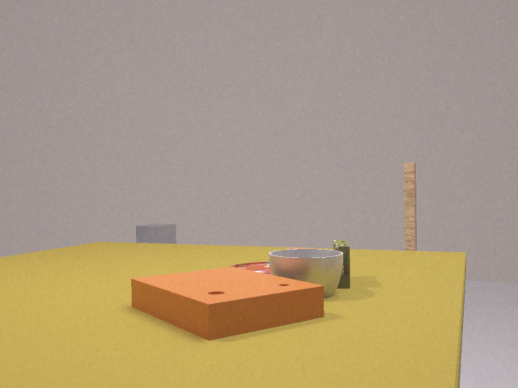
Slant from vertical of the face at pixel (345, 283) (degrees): 0 degrees
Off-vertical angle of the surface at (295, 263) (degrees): 3 degrees
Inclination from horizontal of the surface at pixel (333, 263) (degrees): 86 degrees
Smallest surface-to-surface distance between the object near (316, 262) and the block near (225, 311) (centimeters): 2 cm
